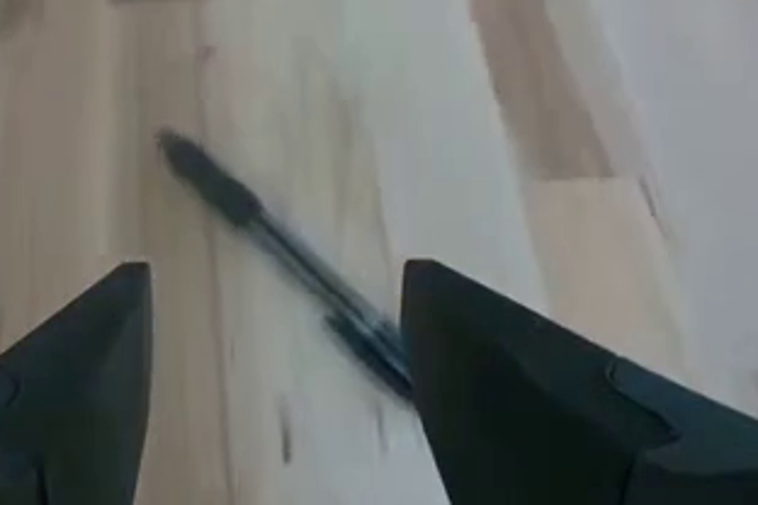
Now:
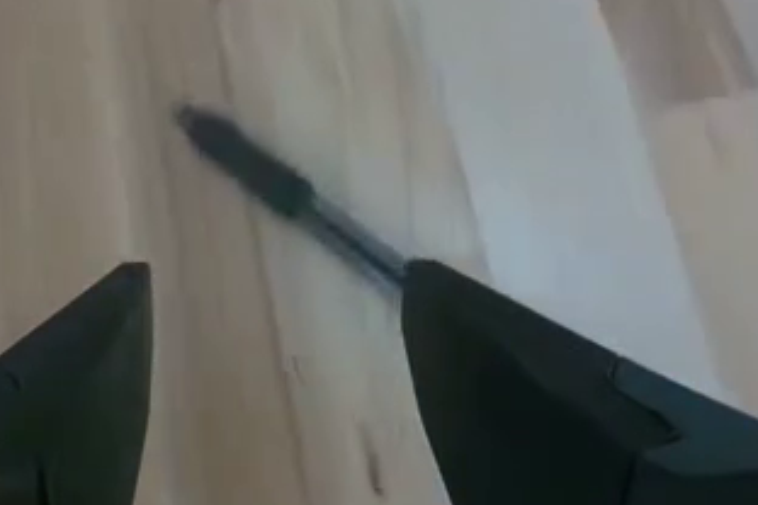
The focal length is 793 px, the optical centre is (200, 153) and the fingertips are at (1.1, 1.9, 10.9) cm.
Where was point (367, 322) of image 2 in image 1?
[297, 316]
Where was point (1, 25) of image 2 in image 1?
[22, 60]
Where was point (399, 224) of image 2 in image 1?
[330, 245]
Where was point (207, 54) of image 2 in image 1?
[189, 100]
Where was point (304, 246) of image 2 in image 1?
[250, 252]
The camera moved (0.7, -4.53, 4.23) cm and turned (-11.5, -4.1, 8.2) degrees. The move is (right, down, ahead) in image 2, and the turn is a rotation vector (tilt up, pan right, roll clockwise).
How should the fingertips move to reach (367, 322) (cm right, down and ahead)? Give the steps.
Same point in image 1: (297, 316)
Lens distortion: small
Corrected for the turn = (297, 316) rotated by (11.5, 4.1, -8.2) degrees = (364, 137)
Disparity in y = 137 - 322 = -185 px
Pixels from centre = 137 - 153 = -16 px
Depth = (focal length * move down - pixels from centre * move ahead) / disparity = (793 * (-4.53) - (-16) * 4.23) / (-185) = (-3592.29 - (-67.68)) / (-185) = -3524.61 / (-185) = 19.1 cm
Right of the camera = (x - centre x) * depth / focal length = (367 - 200) * 19.1 / 793 = 4.0 cm
Down from the camera = (y - centre y) * depth / focal length = (322 - 153) * 19.1 / 793 = 4.1 cm
Offset = (right, down, depth) - fingertips = (4.0, 4.1, 19.1) - (1.1, 1.9, 10.9) = (2.9, 2.2, 8.2) cm
Is that point where the fingertips would close? no
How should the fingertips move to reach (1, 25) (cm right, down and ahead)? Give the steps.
Same point in image 1: (22, 60)
Lens distortion: small
Corrected for the turn = (22, 60) rotated by (11.5, 4.1, -8.2) degrees = (51, -81)
Disparity in y = -81 - 25 = -106 px
Pixels from centre = -81 - 153 = -234 px
Depth = (focal length * move down - pixels from centre * move ahead) / disparity = (793 * (-4.53) - (-234) * 4.23) / (-106) = (-3592.29 - (-989.82)) / (-106) = -2602.47 / (-106) = 24.6 cm
Right of the camera = (x - centre x) * depth / focal length = (1 - 200) * 24.6 / 793 = -6.2 cm
Down from the camera = (y - centre y) * depth / focal length = (25 - 153) * 24.6 / 793 = -4.0 cm
Offset = (right, down, depth) - fingertips = (-6.2, -4.0, 24.6) - (1.1, 1.9, 10.9) = (-7.3, -5.9, 13.7) cm
Is that point where the fingertips would close? no
